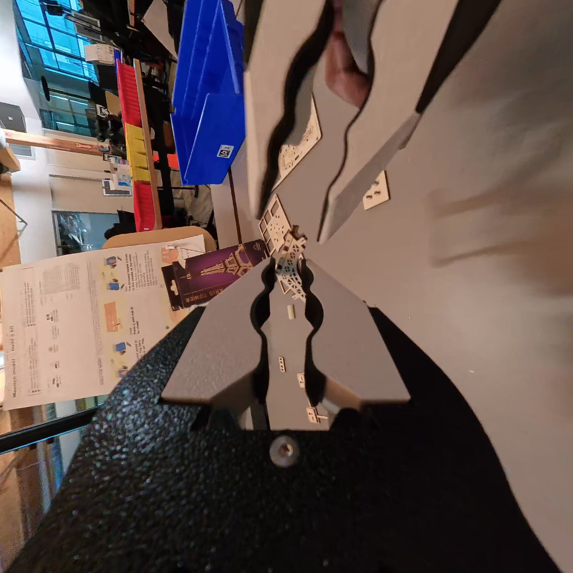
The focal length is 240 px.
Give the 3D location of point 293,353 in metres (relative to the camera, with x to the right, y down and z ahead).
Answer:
(0.014, 0.126, 0.451)

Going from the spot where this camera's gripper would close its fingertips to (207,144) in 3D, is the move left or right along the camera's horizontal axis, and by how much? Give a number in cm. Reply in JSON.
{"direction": "left", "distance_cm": 16.6}

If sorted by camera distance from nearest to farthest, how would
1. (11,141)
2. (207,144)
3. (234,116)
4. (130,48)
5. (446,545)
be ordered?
(446,545) < (234,116) < (207,144) < (130,48) < (11,141)

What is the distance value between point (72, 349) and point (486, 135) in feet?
2.283

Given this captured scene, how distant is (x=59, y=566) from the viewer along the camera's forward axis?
0.037m

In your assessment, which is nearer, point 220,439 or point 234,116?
point 220,439

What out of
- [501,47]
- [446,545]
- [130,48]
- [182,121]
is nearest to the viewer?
[446,545]

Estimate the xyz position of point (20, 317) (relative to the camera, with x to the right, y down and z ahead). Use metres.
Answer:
(-0.546, 0.064, 0.494)

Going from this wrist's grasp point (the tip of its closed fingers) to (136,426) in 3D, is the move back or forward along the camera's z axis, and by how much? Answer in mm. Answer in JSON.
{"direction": "back", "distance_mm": 95}

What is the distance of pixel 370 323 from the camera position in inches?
3.48

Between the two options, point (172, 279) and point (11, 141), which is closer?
point (172, 279)

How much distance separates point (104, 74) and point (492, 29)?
264.33 inches

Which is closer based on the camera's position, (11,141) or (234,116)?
(234,116)

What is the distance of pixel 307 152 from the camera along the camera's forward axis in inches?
14.01

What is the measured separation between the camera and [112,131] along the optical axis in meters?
1.956

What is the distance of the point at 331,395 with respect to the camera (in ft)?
0.226

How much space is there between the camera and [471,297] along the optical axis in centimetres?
20.6

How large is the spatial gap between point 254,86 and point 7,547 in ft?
25.232

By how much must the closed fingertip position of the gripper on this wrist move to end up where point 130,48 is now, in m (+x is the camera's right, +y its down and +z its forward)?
(-2.018, -3.069, 2.958)

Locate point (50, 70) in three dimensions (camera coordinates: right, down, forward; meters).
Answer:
(-4.812, -4.392, 4.897)

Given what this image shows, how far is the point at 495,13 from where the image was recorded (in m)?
0.174

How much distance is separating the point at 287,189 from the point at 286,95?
320 mm

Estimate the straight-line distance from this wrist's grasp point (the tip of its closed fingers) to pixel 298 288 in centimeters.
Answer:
1.8

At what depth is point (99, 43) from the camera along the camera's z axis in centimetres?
413.9

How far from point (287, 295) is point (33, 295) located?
524 mm

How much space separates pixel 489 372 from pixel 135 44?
15.330ft

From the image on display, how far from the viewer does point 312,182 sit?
35.7cm
